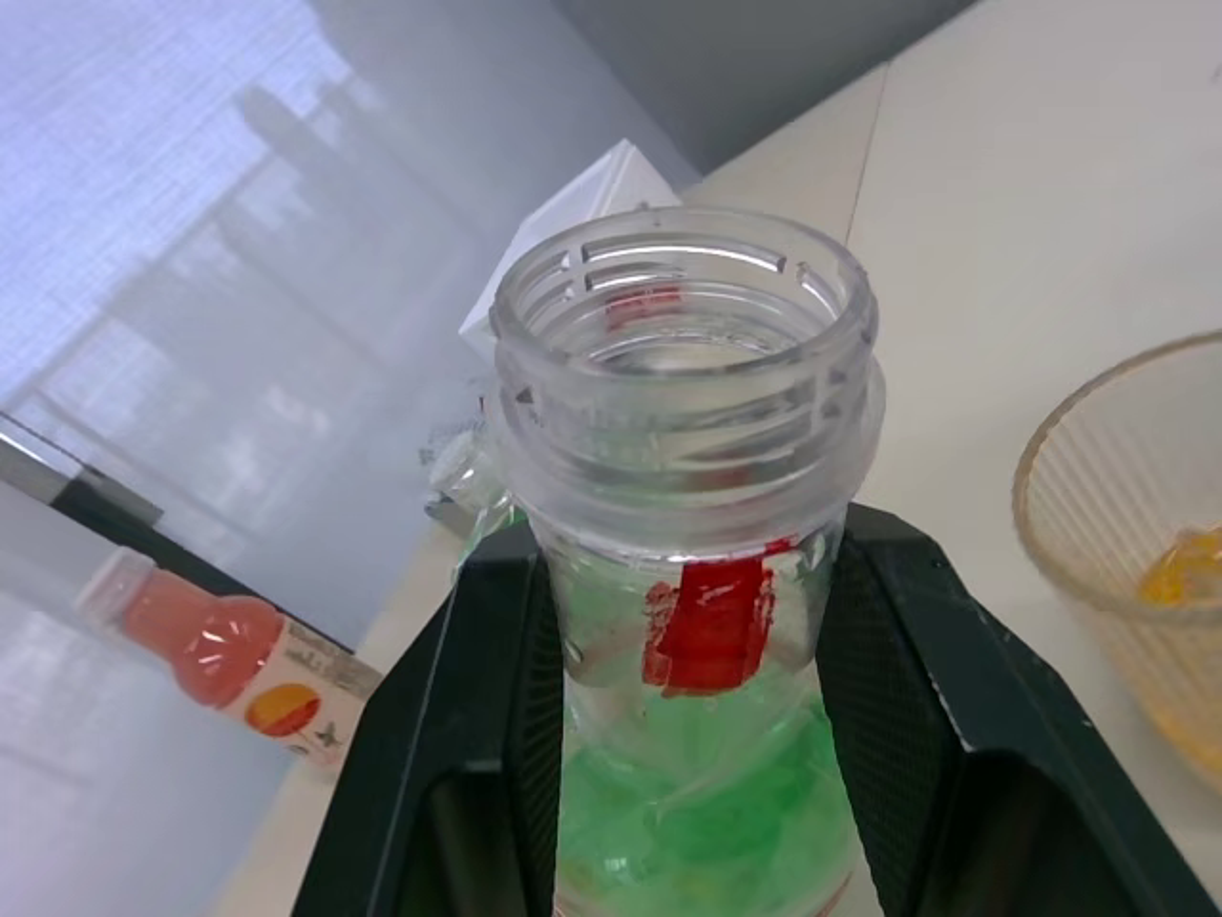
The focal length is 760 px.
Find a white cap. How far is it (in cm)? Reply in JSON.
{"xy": [104, 581], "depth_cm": 38.2}
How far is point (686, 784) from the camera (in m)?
0.096
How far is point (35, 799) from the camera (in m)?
0.537
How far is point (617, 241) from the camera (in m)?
0.081
